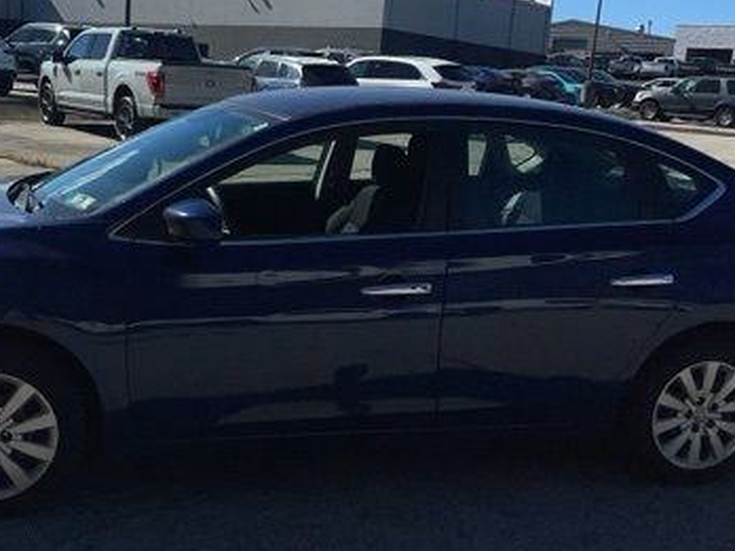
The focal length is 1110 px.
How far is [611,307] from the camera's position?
15.2 feet

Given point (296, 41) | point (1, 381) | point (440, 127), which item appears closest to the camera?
point (1, 381)

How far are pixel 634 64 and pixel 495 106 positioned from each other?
225 ft

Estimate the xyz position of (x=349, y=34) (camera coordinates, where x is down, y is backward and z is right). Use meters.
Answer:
(-12.31, -57.87, -0.98)

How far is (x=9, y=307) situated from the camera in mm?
3831

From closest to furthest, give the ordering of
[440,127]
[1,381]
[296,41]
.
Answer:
[1,381]
[440,127]
[296,41]

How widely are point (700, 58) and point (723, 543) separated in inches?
3256

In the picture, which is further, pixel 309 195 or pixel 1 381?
pixel 309 195

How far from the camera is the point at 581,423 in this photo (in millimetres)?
4724

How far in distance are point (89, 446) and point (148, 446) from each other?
0.28 metres

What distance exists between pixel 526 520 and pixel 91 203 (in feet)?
7.00

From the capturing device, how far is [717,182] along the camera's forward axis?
4.94 m

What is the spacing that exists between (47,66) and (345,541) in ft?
64.3

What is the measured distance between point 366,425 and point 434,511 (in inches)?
17.8

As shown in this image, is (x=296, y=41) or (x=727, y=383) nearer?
(x=727, y=383)

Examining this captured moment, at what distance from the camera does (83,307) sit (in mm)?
3918

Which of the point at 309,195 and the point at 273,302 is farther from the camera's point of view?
the point at 309,195

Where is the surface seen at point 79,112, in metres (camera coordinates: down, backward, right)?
(-3.32, -22.40, -5.87)

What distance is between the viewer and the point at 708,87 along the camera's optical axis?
135ft

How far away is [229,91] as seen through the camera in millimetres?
19086

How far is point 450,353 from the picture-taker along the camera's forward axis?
173 inches

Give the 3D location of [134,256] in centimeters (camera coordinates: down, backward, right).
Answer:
(-7, -401, -85)

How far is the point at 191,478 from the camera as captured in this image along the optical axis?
180 inches
